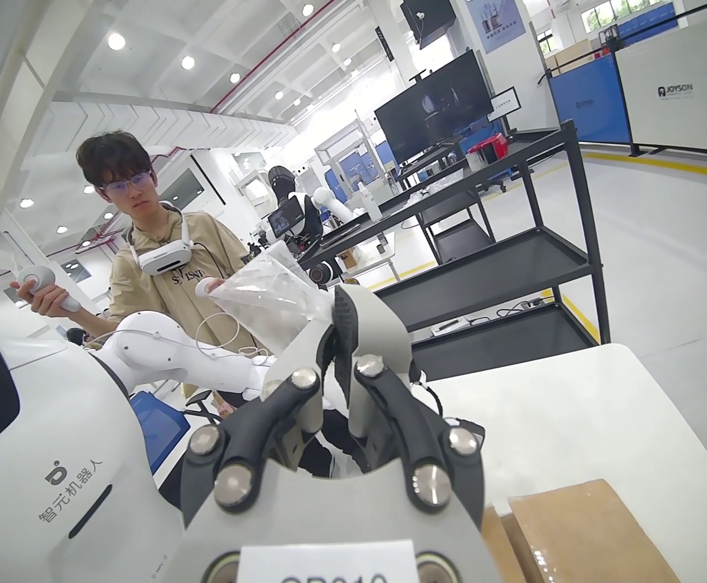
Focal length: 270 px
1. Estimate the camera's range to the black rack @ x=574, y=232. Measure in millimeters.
1777 millimeters.
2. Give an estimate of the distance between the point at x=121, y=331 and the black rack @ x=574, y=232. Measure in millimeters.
2459 millimeters.
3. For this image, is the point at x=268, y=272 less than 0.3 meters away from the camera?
Yes.
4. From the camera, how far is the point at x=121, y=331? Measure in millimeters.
429 millimeters.
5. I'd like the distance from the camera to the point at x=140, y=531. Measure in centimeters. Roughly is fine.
36 centimeters.
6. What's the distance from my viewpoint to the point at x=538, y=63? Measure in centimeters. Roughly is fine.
259 centimeters.
